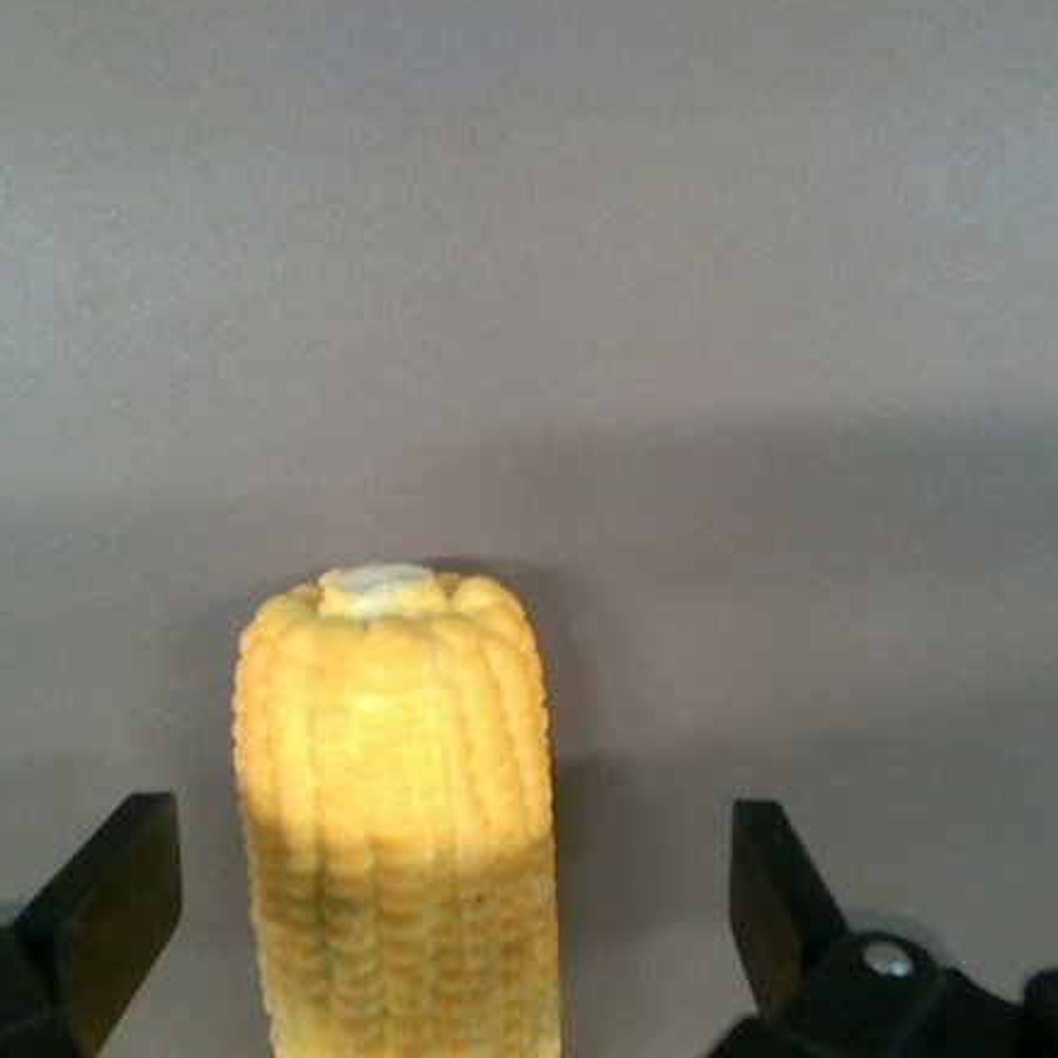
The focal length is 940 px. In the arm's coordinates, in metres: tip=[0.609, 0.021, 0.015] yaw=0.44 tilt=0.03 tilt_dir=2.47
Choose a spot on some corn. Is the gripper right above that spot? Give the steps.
Corn: pixel (391, 768)
Spot straight below the gripper: (463, 821)
Gap right in the image: about -0.009 m
Gap up in the image: about 0.019 m
Image right, in the arm's axes = (cos(yaw), sin(yaw)) = (cos(0.44), sin(0.44)) = (0.905, 0.426)
Image up, in the arm's axes = (-sin(yaw), cos(yaw)) = (-0.426, 0.905)
Move = gap right * image right + gap up * image up = -0.009 * (0.905, 0.426) + 0.019 * (-0.426, 0.905) = (-0.016, 0.013) m
Target = tip + move = (0.609, 0.021) + (-0.016, 0.013) = (0.593, 0.034) m
Distance to move = sqrt((-0.016)^2 + 0.013^2) = 0.021 m
Lined up (within 0.02 m)? 0.021 >= 0.02, so no
